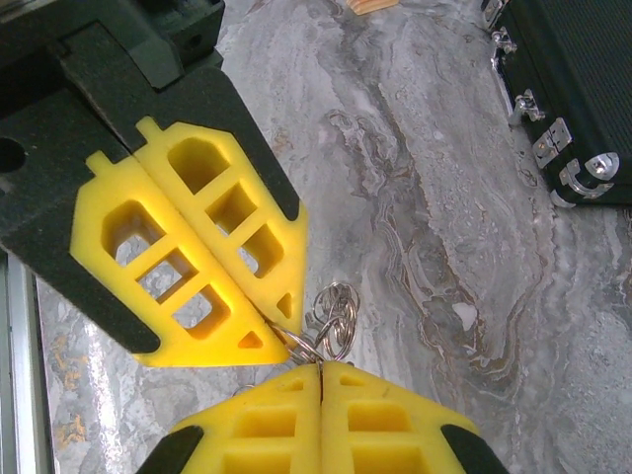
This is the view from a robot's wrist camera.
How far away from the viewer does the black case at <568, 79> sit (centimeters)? 33.3 cm or so.
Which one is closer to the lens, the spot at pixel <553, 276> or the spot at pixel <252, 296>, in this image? The spot at pixel <252, 296> is nearer the lens.
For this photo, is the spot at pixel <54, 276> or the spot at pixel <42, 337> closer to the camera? The spot at pixel <54, 276>, by the look of it.
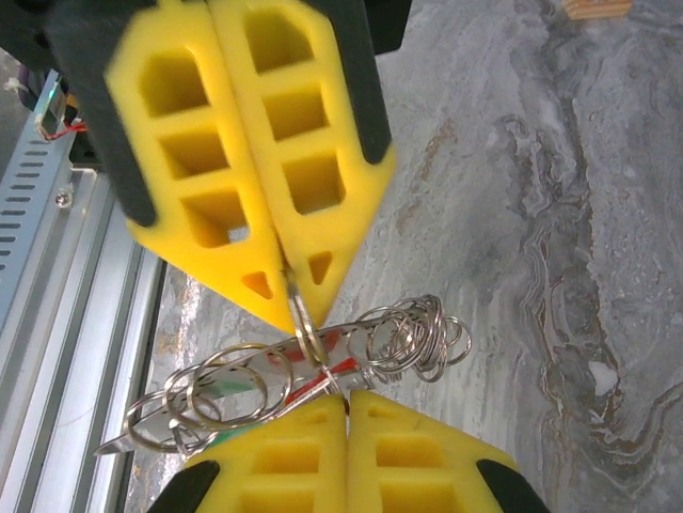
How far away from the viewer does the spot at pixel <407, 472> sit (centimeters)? 6.0 cm or so.
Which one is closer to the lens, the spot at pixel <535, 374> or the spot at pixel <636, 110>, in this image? The spot at pixel <535, 374> is nearer the lens.
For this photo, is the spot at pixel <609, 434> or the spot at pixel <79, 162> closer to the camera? The spot at pixel <609, 434>, by the look of it.
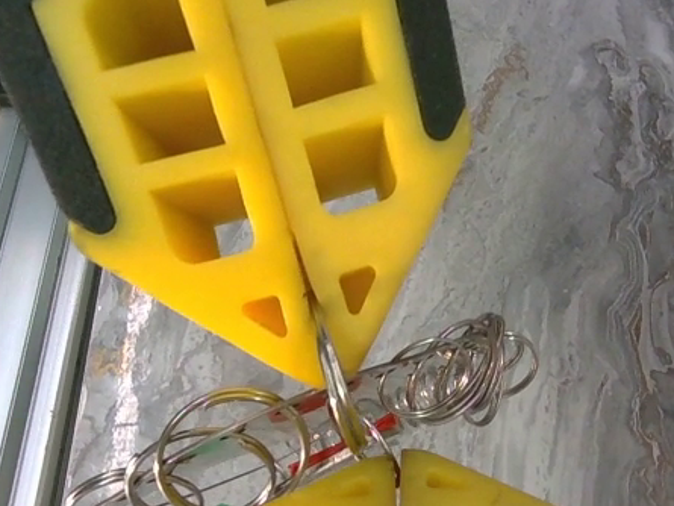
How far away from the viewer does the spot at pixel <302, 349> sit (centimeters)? 8.1 cm or so.
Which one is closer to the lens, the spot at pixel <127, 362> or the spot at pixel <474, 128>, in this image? The spot at pixel <127, 362> is nearer the lens.
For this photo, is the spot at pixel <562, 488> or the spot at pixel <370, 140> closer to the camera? The spot at pixel <370, 140>, by the look of it.
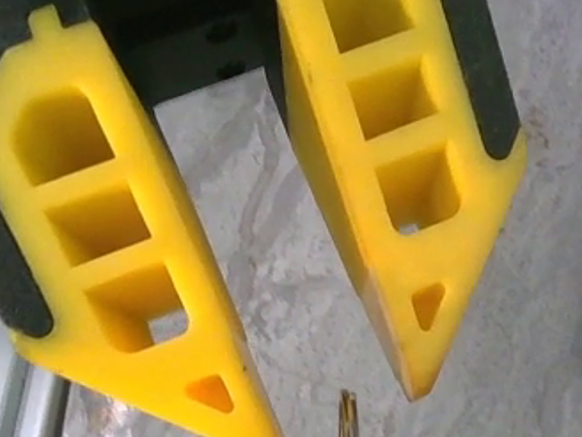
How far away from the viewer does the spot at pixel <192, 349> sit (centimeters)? 9.0 cm or so.
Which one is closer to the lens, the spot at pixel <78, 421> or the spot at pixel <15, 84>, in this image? The spot at pixel <15, 84> is nearer the lens.
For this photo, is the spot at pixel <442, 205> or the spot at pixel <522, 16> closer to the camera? The spot at pixel <442, 205>, by the look of it.
